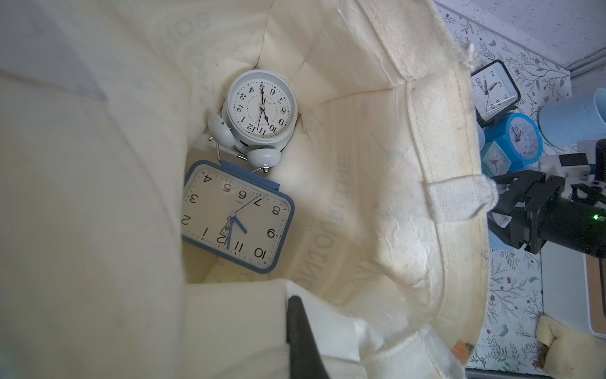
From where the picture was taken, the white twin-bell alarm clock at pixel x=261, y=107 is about 28.7 cm away.
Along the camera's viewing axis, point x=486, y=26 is 51.9 cm out.
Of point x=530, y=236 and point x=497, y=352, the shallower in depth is point x=530, y=236.
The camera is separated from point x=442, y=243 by 17.6 cm.
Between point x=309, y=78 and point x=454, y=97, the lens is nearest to point x=454, y=97.
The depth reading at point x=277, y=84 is 28.8 cm.
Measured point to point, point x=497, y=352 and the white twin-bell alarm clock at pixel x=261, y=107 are 58.3 cm apart.
